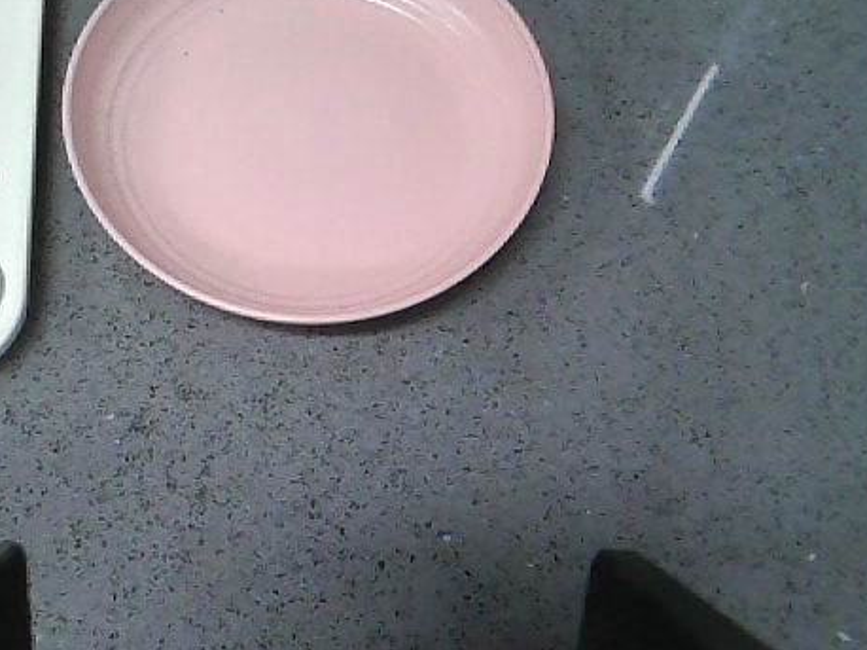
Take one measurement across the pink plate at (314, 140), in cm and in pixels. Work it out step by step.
Real size ~ 19.4 cm
Opposite edges: (67, 140), (551, 140)
Size in pixels = 551 - 67 = 484 px
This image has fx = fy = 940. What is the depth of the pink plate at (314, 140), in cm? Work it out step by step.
Distance from the camera = focal length * real size / size in pixels = 940 * 19.4 / 484 = 37.7 cm
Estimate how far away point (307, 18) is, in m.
0.421
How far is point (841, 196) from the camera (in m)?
0.407
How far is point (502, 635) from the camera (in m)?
0.335
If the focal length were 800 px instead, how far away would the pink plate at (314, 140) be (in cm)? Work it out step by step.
Distance from the camera = focal length * real size / size in pixels = 800 * 19.4 / 484 = 32.1 cm
